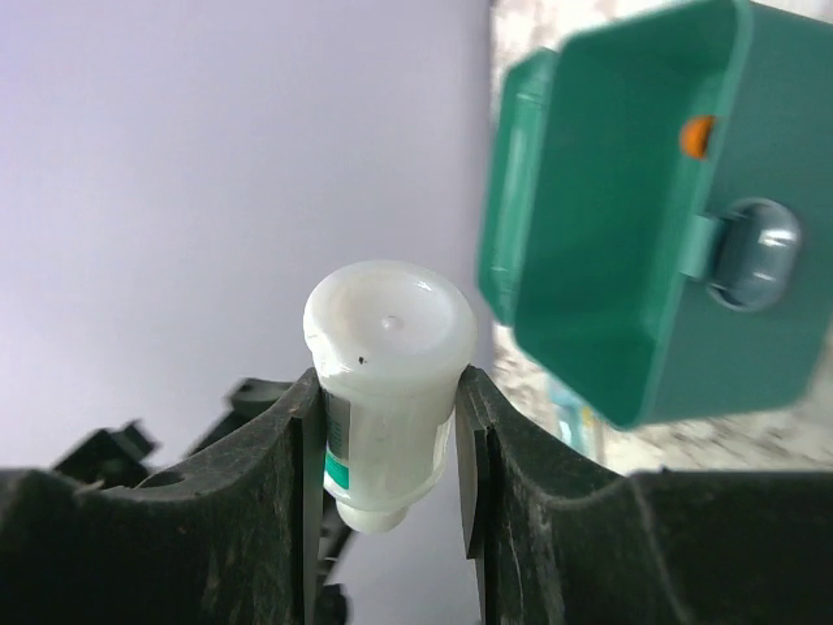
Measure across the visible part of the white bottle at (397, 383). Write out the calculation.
Real size ≈ 7.0 cm
Edge pixels: (381, 261), (413, 502)
Size in pixels = √((413 - 381)² + (502 - 261)²) = 243 px
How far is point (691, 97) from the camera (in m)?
0.37
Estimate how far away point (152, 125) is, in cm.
60.2
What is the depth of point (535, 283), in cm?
39.9
